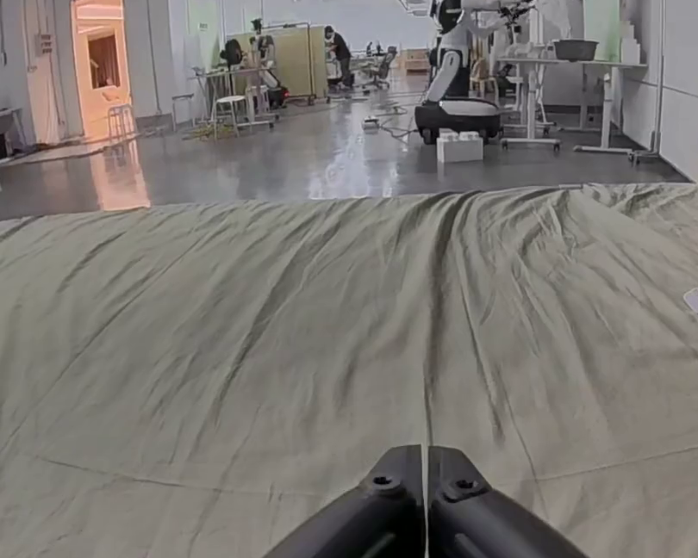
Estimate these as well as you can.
| distance between the surface at x=596, y=465 and the surface at x=208, y=146 | 5.341 m |
| distance between the surface at x=194, y=221 and the surface at x=407, y=4 | 6.659 m |
| distance between the surface at x=362, y=323 and the surface at x=615, y=492 | 0.340 m |
| the surface at x=596, y=465-the surface at x=208, y=146 closer to camera | The surface at x=596, y=465 |
| the surface at x=362, y=323 observed depth | 0.574 m |
